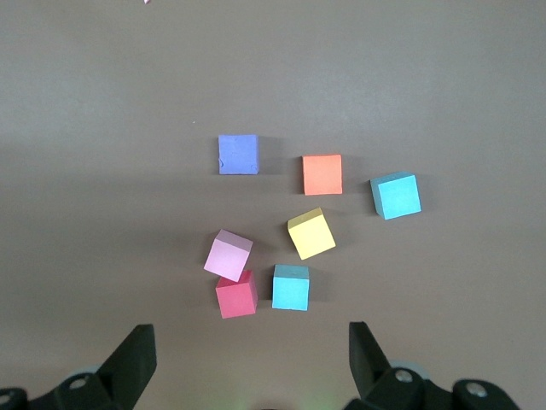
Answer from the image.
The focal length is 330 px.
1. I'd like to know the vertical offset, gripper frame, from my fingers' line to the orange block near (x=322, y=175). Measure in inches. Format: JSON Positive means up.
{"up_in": 2.6}
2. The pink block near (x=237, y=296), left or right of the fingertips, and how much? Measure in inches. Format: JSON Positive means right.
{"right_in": -2.0}
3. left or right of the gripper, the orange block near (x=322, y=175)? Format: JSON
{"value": "right"}
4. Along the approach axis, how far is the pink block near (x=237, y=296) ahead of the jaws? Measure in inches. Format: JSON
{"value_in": 15.6}
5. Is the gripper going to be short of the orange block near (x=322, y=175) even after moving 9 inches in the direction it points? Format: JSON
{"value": true}
